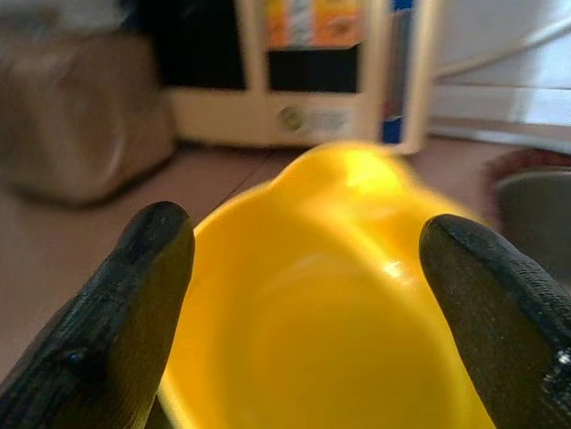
depth to the surface at [149, 251] - 7.4 cm
deeper object, the surface at [346, 314] vs the surface at [476, 151] - the surface at [476, 151]
depth of the surface at [115, 24] - 25.2 cm
the surface at [58, 177] camera range - 25.9 cm
